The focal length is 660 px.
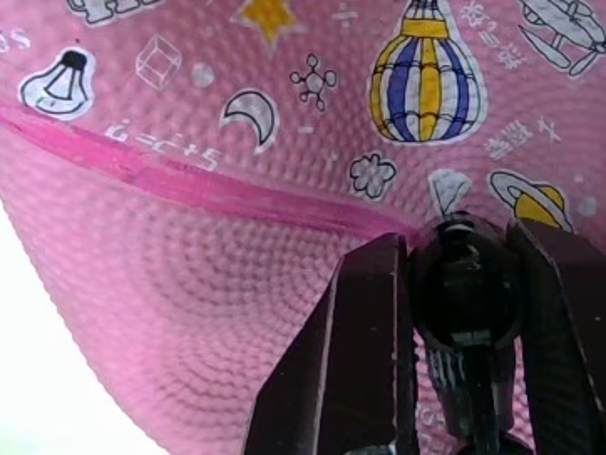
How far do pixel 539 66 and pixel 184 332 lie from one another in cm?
6.2

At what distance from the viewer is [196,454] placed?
0.097m

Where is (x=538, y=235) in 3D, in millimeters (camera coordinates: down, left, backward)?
(1, -31, -84)

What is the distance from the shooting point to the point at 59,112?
7.5 cm

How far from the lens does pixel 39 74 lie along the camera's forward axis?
2.88 inches

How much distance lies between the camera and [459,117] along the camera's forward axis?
0.096 meters

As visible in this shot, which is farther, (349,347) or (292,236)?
(292,236)

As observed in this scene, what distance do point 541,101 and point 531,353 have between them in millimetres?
36

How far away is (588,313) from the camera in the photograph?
0.221ft

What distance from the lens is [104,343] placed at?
0.301ft

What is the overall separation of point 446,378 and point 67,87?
6.2 centimetres

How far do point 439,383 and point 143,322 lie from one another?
42mm

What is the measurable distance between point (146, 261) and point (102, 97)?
0.069ft

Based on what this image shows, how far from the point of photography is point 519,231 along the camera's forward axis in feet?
0.288

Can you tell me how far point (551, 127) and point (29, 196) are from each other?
0.070 m

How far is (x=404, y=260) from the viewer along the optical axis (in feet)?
0.286

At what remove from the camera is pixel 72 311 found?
9.1 cm

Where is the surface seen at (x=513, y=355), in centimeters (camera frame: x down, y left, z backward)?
(1.8, -3.0, -9.1)

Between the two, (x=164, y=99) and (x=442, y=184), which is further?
(x=442, y=184)

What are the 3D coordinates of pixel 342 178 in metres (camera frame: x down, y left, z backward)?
(-0.007, -0.006, -0.095)
